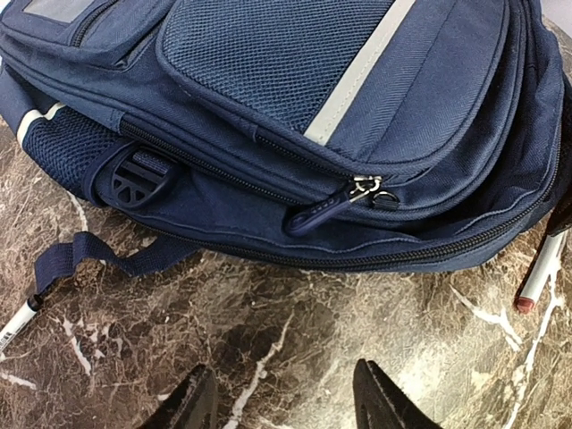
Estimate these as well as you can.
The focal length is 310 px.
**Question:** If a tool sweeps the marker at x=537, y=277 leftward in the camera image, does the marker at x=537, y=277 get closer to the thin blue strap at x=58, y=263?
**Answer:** yes

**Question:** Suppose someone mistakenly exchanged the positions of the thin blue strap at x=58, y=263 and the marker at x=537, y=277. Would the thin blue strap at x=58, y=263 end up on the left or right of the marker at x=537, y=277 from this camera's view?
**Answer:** right

